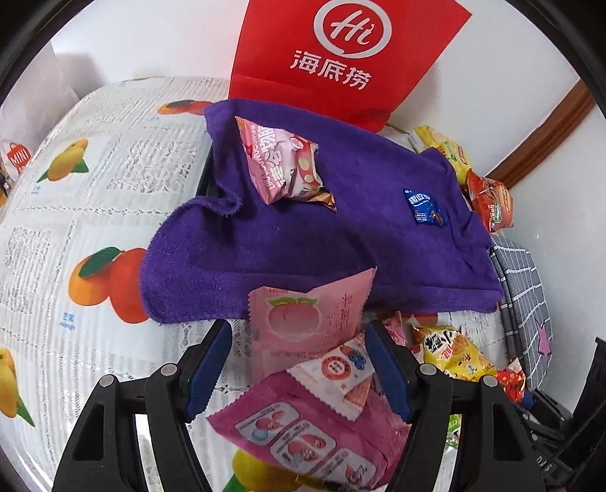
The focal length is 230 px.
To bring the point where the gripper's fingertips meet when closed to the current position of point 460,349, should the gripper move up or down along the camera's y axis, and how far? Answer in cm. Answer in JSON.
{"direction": "down", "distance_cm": 3.4}

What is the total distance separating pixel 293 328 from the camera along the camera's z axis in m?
0.110

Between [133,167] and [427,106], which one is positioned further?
[427,106]

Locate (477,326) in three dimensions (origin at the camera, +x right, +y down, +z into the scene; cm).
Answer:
(22.0, 7.9, 22.0)

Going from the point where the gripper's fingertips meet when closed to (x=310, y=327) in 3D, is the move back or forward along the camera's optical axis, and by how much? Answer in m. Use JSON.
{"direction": "back", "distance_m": 0.019}

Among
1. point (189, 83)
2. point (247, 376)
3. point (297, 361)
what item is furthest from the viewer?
point (189, 83)

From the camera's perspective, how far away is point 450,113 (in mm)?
335

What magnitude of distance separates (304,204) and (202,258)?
10.7 centimetres

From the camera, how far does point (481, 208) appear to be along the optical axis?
0.314 metres

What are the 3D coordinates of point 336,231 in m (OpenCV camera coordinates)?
(0.031, -0.027, 0.194)

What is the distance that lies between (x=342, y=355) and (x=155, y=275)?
10.8 cm

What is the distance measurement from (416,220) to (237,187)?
19.8 cm

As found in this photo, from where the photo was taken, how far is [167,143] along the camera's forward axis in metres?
0.186

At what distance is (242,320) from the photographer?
14.5 centimetres

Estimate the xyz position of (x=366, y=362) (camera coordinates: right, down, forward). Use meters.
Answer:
(0.033, 0.049, 0.105)

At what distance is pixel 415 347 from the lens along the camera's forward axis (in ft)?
0.531

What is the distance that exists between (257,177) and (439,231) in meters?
0.230

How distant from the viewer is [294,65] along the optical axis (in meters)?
0.194

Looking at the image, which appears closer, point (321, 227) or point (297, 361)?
point (297, 361)

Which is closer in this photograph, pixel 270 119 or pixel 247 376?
pixel 247 376

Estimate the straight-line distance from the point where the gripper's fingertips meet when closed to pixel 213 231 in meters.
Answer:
0.075

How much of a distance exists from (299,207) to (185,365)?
0.501ft

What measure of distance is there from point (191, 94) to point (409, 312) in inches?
14.95

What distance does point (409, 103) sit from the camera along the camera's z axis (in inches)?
13.09

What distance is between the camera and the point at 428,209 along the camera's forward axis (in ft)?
0.797

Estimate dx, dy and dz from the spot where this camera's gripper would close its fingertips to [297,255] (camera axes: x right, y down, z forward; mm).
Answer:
(-2, -40, 42)

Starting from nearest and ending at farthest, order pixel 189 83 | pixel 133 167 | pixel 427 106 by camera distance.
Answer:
1. pixel 133 167
2. pixel 189 83
3. pixel 427 106
